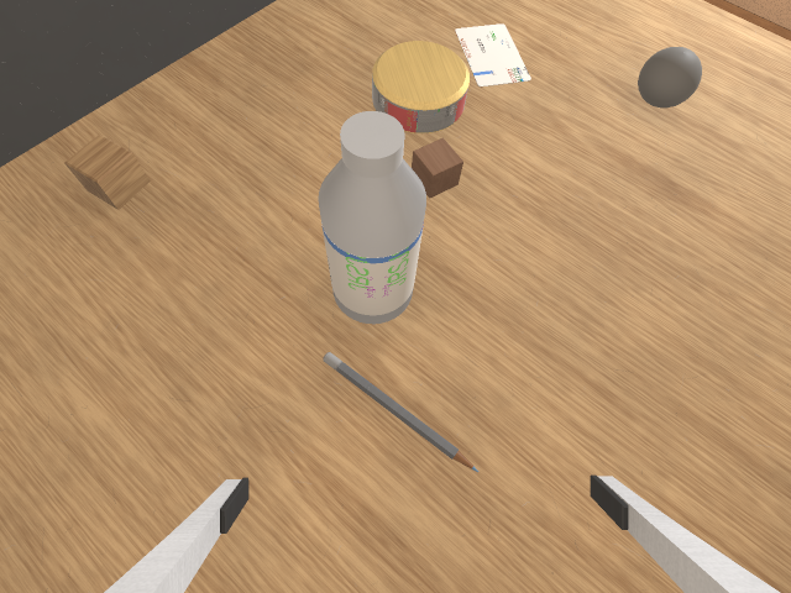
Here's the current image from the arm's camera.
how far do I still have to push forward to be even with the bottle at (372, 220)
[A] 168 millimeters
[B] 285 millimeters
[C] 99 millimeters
C
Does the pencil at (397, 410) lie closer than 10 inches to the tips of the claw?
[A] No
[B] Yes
B
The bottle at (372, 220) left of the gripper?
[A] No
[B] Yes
B
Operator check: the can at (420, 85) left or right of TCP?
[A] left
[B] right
B
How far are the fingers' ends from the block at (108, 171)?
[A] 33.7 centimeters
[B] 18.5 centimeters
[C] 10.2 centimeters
A
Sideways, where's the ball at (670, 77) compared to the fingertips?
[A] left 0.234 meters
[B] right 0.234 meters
B
